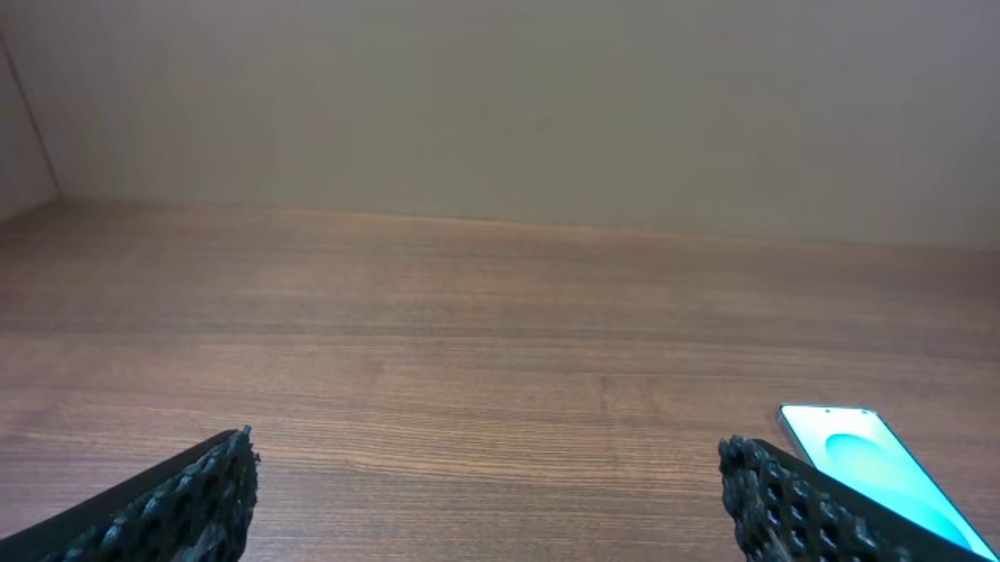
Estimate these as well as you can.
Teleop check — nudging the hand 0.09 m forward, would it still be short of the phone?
Yes.
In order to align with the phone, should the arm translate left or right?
right
